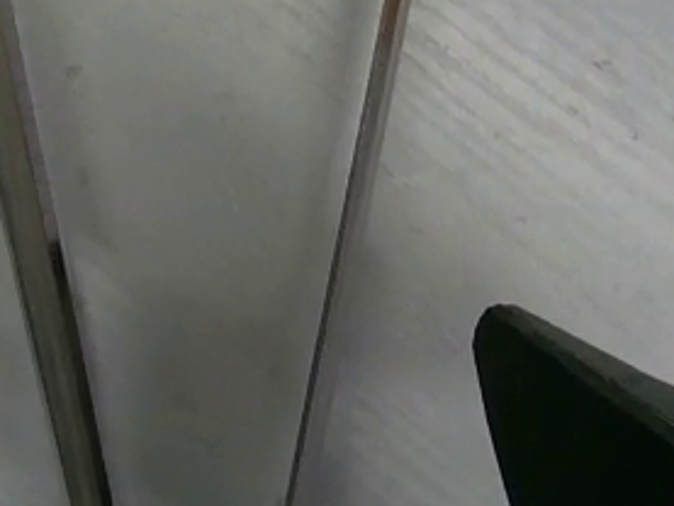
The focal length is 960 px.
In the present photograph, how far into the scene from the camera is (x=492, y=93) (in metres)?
0.184

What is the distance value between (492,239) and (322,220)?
33 mm

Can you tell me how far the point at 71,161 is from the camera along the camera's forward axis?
0.584 ft

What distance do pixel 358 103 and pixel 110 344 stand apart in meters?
0.067

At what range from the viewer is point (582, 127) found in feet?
0.613

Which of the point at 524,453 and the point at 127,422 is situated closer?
the point at 524,453

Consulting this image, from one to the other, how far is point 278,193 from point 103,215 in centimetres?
3.4

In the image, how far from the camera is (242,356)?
0.188 m

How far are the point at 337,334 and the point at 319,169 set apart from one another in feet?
0.106

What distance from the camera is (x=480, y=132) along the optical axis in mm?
185

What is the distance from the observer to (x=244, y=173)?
7.16 inches

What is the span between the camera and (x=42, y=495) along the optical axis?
0.189 metres

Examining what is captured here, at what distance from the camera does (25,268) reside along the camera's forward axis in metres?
0.181

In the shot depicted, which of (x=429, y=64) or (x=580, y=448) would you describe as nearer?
(x=580, y=448)

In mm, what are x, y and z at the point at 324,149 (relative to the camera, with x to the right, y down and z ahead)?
(-3, -20, 182)

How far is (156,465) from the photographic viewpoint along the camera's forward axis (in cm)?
19.0

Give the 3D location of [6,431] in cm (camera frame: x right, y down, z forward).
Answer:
(-6.6, 3.6, 18.6)

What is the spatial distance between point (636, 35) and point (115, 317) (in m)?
0.112

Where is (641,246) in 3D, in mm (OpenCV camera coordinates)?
(57, -2, 192)

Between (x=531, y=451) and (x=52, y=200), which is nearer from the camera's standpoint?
(x=531, y=451)

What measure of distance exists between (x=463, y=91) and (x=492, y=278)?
36mm
